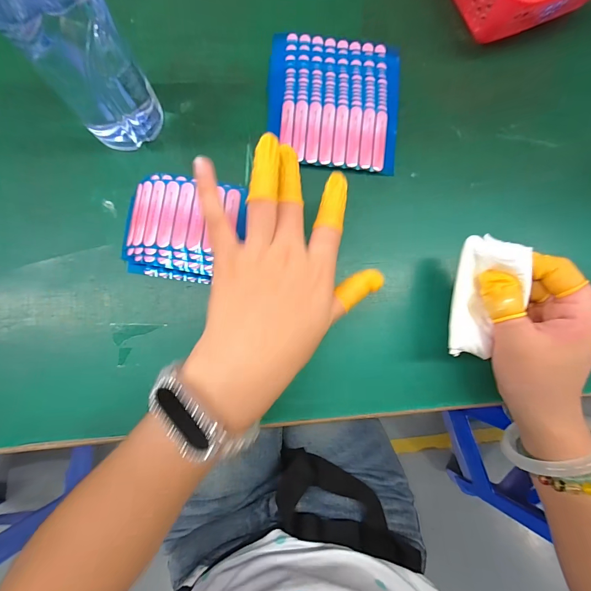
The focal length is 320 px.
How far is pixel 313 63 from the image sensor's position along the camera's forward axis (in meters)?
0.284

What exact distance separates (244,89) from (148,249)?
0.173m

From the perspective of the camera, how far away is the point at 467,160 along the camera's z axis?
0.295 m

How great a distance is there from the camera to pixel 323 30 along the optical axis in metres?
0.301

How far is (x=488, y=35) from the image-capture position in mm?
299

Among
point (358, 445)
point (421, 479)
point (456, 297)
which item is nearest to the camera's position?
point (456, 297)

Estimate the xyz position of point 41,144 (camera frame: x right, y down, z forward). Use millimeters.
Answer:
(-221, -132, 279)

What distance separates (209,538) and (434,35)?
581mm

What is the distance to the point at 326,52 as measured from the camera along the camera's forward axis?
0.954 ft

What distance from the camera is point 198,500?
38.0cm

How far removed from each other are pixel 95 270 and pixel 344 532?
14.69 inches

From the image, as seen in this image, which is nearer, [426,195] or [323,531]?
[426,195]

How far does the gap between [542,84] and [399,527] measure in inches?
20.49

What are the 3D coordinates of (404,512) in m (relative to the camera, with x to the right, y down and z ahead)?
(0.141, 0.280, 0.414)

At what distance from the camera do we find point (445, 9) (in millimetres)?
310

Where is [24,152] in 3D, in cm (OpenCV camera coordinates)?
(-23.4, -12.3, 27.6)

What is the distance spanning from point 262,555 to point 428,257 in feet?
1.088

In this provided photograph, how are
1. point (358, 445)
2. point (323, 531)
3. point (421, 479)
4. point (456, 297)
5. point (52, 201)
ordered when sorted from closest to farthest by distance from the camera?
1. point (456, 297)
2. point (52, 201)
3. point (323, 531)
4. point (358, 445)
5. point (421, 479)

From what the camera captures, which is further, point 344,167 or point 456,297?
point 344,167

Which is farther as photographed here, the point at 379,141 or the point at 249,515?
the point at 249,515

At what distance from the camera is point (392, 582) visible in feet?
0.988

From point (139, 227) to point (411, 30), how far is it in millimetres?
309

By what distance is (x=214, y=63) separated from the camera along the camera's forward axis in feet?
0.975
